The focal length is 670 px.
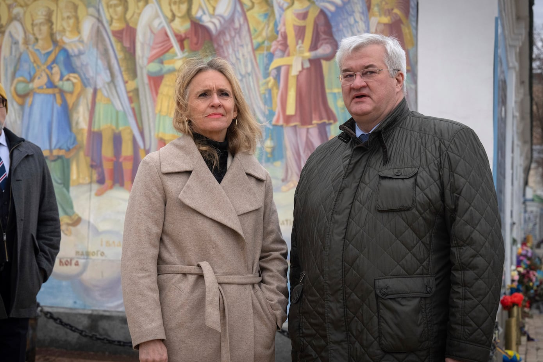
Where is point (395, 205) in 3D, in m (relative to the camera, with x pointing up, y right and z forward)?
(-0.10, 0.48, 2.58)

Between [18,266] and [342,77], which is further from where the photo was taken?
[18,266]

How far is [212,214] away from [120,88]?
4.38 meters

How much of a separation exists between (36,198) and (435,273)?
258 centimetres

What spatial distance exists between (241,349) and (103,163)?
4471mm

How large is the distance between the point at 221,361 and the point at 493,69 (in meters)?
4.04

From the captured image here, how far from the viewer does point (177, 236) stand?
278cm

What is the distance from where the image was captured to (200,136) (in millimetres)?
2956

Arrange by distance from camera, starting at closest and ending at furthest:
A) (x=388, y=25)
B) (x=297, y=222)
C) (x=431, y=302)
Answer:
(x=431, y=302) < (x=297, y=222) < (x=388, y=25)

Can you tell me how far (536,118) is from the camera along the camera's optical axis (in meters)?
33.5

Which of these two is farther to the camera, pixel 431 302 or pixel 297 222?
pixel 297 222

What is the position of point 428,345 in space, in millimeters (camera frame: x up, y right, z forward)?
(-626, 597, 2542)

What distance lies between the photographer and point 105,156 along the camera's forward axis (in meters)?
6.85

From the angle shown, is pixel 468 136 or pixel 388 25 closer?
pixel 468 136

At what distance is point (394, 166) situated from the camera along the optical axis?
8.70 feet

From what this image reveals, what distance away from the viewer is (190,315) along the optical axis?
8.92 ft

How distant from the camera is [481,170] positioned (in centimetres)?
257

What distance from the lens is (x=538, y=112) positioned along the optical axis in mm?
32776

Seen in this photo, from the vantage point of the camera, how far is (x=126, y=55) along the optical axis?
6807mm

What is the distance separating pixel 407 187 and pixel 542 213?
65.5 m

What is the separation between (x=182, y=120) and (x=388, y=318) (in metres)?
1.22

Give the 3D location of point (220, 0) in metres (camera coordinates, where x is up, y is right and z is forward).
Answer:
(1.78, -0.50, 6.58)

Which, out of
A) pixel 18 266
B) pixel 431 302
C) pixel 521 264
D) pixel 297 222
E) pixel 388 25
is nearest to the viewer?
pixel 431 302
